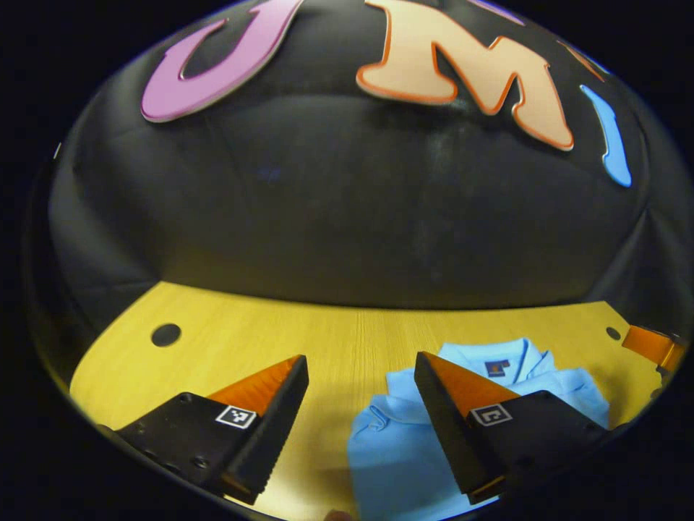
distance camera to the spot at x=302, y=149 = 212 millimeters
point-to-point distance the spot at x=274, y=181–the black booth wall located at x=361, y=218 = 108 millimeters
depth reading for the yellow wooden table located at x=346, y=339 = 254 millimeters
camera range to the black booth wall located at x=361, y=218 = 253 millimeters
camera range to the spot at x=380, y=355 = 232 millimeters
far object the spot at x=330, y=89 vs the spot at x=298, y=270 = the spot at x=298, y=270
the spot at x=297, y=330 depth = 264 millimeters
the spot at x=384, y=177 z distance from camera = 229 millimeters
